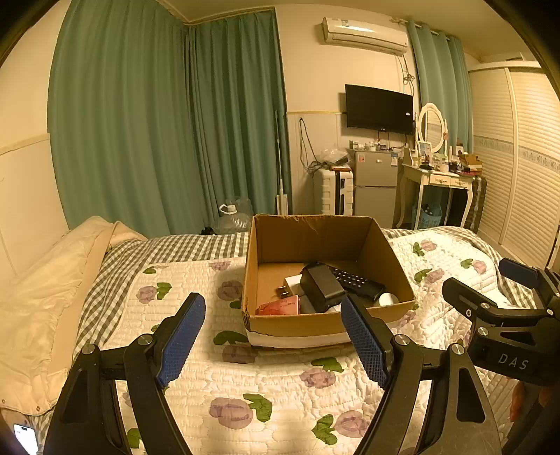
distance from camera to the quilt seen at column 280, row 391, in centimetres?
22.1 centimetres
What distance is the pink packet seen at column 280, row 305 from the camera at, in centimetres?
31.0 centimetres
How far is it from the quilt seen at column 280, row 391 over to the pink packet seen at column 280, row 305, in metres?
0.129 metres
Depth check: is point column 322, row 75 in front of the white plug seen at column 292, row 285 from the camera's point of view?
no
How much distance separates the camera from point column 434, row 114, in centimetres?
143.9 centimetres
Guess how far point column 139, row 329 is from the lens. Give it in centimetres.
28.6 centimetres
